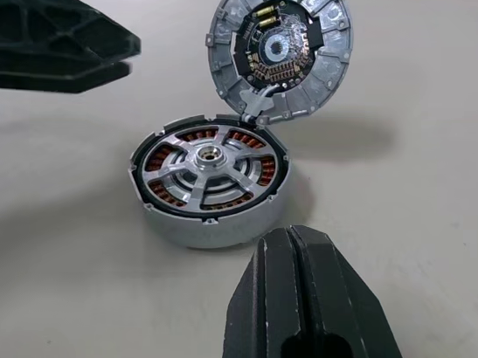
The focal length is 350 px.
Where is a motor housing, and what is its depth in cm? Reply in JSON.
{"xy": [212, 230], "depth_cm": 18.0}
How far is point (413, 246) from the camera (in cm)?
18.5
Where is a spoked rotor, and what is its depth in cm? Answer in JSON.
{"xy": [208, 155], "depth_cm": 20.2}
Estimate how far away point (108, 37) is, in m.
0.149
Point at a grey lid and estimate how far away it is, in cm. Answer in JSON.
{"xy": [328, 54], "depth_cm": 20.5}
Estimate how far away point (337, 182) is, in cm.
22.0
